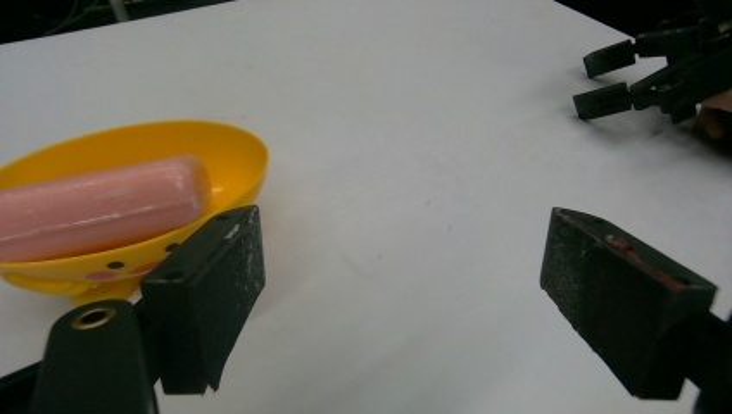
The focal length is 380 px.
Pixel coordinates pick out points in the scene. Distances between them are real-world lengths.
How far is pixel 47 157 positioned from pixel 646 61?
526 millimetres

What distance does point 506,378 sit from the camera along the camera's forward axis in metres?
0.183

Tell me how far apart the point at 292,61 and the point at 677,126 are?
35.6cm

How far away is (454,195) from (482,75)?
6.53 inches

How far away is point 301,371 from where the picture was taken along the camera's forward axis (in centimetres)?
17.6

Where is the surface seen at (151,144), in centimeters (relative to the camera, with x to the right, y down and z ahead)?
(-11.0, -3.3, 19.1)

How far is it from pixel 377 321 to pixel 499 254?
0.293ft

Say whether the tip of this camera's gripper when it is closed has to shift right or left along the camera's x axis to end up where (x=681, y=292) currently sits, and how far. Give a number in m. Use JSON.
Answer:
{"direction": "right", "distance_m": 0.042}

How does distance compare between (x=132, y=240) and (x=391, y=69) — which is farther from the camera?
(x=391, y=69)

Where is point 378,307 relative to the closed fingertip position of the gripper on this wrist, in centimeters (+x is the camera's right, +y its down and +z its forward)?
(-0.3, 4.6, 8.6)

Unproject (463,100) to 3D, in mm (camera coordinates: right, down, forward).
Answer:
(85, -93, 328)

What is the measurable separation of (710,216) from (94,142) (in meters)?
0.394

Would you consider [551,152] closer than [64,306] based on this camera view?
No

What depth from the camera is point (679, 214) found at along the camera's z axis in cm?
26.7

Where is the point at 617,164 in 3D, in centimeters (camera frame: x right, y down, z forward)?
(19.9, -3.4, 29.5)

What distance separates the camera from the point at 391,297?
204 millimetres

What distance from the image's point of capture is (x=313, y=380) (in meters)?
0.174

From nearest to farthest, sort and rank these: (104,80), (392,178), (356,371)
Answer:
1. (356,371)
2. (392,178)
3. (104,80)

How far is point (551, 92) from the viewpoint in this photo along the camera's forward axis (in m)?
0.353

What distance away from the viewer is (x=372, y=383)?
17.6cm

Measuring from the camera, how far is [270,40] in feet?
1.171

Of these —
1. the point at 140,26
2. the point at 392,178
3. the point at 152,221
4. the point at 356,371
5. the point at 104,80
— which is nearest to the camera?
the point at 152,221

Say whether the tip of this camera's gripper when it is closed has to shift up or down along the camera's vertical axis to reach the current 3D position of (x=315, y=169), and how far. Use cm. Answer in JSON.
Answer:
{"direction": "up", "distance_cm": 3.3}

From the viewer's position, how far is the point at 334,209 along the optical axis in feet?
0.780

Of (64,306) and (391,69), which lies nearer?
(64,306)

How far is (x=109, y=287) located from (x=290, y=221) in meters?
0.097

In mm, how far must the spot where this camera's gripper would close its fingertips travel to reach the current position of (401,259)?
109
